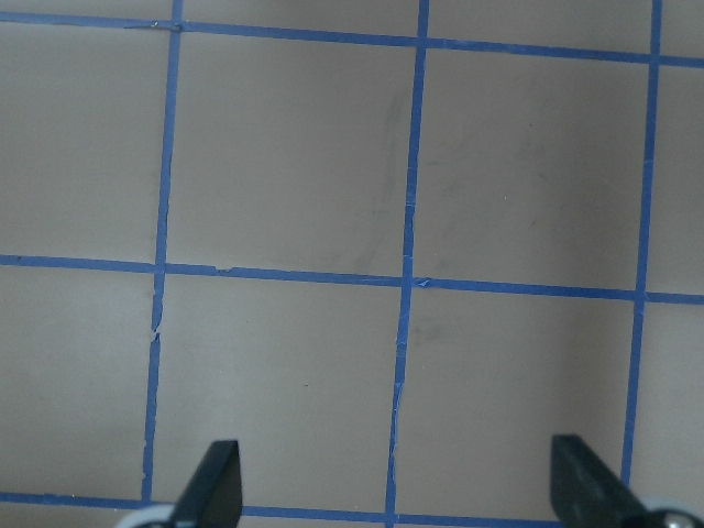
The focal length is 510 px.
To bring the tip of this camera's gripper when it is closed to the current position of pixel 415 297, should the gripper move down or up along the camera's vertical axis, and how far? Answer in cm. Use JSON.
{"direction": "up", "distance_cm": 2.6}

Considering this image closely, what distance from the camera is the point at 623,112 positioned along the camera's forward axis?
51.1cm

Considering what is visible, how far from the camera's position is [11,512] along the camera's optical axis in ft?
1.63

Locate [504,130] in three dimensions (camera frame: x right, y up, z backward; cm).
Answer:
(15.1, 13.5, -50.9)

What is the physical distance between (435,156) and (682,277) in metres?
0.28

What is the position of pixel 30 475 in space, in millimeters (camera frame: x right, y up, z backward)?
(-317, -206, -498)

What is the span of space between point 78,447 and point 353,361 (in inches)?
11.12

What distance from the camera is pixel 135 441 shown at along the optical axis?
500 millimetres

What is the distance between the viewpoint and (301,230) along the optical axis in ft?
1.66

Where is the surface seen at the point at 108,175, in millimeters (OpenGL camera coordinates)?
(-240, 89, -500)

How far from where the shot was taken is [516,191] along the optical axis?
1.671ft

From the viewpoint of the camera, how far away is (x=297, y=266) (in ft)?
1.66

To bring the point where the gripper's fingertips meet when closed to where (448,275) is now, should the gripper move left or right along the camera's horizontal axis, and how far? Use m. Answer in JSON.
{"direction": "right", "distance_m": 0.082}

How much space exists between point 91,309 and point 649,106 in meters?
0.59

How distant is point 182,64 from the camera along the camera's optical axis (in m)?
0.50

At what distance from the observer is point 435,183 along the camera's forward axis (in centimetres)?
50.8

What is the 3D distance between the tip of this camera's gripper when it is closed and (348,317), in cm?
34.6

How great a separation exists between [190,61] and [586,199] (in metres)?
0.42

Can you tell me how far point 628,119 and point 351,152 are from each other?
0.28 m

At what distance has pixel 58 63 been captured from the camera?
0.50 meters

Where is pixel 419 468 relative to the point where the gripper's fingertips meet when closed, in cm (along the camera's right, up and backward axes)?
(5.4, -14.3, -34.7)

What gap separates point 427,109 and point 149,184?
284 mm
